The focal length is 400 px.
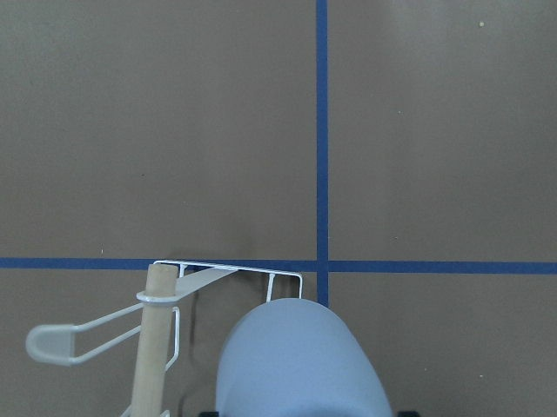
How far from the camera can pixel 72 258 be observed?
37.6 cm

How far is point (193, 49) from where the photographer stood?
0.38 metres

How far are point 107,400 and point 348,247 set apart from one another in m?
0.26

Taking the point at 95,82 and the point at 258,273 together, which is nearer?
the point at 258,273

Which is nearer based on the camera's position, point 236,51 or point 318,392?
point 318,392

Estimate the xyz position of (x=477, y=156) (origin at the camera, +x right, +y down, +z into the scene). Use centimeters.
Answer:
(17.1, -4.6, 34.8)

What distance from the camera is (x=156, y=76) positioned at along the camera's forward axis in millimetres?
380

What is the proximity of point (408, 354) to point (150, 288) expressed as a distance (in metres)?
0.25

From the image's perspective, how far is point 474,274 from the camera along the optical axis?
0.34 metres

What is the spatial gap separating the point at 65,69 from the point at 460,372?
0.45 metres

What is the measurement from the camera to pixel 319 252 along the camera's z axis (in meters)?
0.35

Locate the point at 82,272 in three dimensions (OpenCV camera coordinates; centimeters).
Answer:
(-18.2, 5.8, 37.4)

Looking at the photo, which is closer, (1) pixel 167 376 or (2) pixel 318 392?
(2) pixel 318 392

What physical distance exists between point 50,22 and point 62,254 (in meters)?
0.23

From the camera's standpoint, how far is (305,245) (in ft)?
1.17

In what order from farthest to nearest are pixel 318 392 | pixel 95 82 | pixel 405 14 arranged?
pixel 95 82 → pixel 405 14 → pixel 318 392

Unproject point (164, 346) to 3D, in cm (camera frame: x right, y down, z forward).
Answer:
(-5.3, 6.4, 18.8)

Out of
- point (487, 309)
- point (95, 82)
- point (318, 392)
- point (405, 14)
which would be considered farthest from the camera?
point (95, 82)

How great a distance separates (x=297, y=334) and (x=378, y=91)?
10.43 inches

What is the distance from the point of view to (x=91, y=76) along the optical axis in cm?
38.6

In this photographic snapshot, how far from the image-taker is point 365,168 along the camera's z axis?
1.169 feet

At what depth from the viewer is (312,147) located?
36.2 centimetres

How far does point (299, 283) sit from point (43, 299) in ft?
0.79
